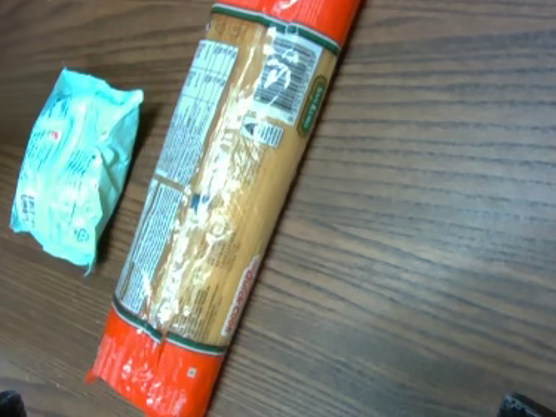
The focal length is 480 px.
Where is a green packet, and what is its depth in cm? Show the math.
Pixel: (76, 162)
Edges: (49, 253), (100, 81)
Size in pixels = √((100 − 49)² + (253 − 81)²) = 179 px
Physical size ≈ 12.6 cm
Distance from the camera = focal length × physical size / size in pixels = 480 × 12.6 / 179 = 33.8 cm
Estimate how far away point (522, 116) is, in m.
0.237
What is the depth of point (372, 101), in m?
0.268
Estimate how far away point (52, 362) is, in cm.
35.6
